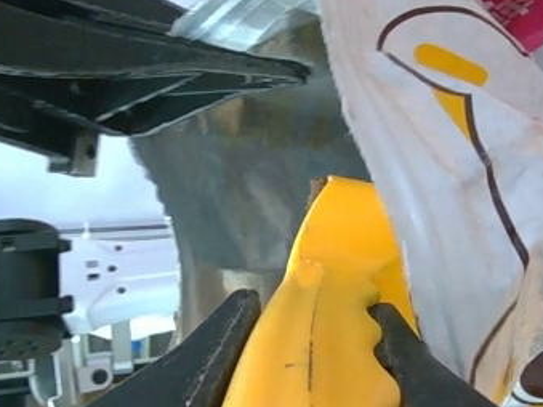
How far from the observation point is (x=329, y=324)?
0.355 feet

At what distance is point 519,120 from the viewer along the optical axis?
0.133 meters

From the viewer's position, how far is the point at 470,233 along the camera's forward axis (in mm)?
122

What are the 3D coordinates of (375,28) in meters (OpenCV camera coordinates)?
(0.022, -0.036, 0.142)

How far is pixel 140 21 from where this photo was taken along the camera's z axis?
0.233m

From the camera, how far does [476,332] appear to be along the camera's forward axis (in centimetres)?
11.7

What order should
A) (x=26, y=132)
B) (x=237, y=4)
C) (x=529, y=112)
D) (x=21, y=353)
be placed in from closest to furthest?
(x=529, y=112)
(x=237, y=4)
(x=26, y=132)
(x=21, y=353)

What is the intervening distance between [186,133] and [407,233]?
0.176 metres

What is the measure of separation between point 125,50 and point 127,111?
0.045 metres

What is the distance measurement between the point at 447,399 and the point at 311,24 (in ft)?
0.526

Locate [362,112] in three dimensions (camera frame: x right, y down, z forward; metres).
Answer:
(0.018, -0.017, 0.130)

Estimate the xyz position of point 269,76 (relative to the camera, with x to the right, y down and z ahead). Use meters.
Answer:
(0.000, -0.044, 0.243)

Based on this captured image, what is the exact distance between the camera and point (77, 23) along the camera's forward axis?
22.7 centimetres

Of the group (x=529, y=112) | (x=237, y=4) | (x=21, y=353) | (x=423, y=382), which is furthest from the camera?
(x=21, y=353)

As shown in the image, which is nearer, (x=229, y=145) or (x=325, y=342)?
(x=325, y=342)

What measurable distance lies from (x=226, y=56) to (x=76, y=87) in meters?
0.055

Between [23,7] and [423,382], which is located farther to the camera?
[23,7]

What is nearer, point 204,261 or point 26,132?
point 26,132

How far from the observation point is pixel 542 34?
185 mm

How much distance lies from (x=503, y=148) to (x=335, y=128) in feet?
0.493

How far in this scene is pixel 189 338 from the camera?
0.118 m

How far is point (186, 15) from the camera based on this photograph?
0.751 feet
